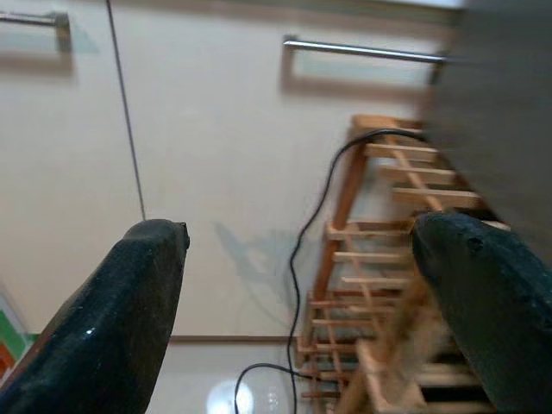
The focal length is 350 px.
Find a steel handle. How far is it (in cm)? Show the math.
Pixel: (291, 42)
Edge pixels: (284, 41), (445, 58)
Apparent size = √((445 - 284)² + (58 - 41)²) = 162 px
True size ≈ 17.5 cm
Depth = focal length × true size / apparent size = 350 × 17.5 / 162 = 37.8 cm
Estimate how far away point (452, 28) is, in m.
0.390
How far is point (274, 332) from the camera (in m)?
0.788
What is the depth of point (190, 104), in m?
0.448
